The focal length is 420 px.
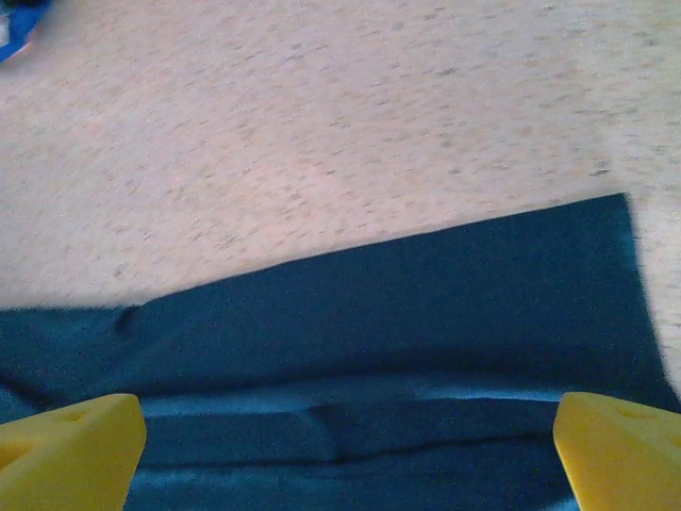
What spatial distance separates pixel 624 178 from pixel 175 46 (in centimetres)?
32.5

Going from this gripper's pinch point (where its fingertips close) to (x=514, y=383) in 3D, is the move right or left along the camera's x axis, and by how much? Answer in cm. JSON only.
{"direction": "right", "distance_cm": 8.9}

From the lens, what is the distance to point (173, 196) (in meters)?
0.314

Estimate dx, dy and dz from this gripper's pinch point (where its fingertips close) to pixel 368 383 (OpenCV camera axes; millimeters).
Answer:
(14, 38, 152)

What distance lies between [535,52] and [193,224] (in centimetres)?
24.6

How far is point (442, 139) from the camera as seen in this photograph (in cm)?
24.3

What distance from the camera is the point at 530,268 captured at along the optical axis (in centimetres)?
21.8

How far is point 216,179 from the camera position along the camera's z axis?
300mm

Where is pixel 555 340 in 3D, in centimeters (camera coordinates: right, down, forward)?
(10.9, 4.1, 21.1)

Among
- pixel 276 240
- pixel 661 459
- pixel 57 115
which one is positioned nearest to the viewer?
pixel 661 459

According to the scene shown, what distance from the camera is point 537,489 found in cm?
20.8

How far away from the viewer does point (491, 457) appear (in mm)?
217

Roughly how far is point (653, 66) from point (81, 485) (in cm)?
27.9

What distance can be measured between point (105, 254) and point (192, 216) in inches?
3.56

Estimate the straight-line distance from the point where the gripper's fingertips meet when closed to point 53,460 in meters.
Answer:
0.055

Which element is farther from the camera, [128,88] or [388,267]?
[128,88]

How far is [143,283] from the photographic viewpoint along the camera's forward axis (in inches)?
12.53

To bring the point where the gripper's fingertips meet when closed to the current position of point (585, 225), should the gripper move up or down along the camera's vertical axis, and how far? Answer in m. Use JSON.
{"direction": "up", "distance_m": 0.052}

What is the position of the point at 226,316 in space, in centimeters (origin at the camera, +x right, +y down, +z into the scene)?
(-7.9, 3.9, 28.5)

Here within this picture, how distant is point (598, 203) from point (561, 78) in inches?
2.83

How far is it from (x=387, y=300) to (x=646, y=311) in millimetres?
129

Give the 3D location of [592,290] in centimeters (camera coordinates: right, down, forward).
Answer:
(12.5, 1.5, 20.7)

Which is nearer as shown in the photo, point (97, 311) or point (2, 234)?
point (97, 311)

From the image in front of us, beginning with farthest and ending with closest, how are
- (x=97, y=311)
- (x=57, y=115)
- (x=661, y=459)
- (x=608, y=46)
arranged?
(x=57, y=115) → (x=97, y=311) → (x=608, y=46) → (x=661, y=459)

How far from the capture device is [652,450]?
0.214ft

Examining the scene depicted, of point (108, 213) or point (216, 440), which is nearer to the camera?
point (216, 440)

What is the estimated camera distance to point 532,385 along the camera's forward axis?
213mm
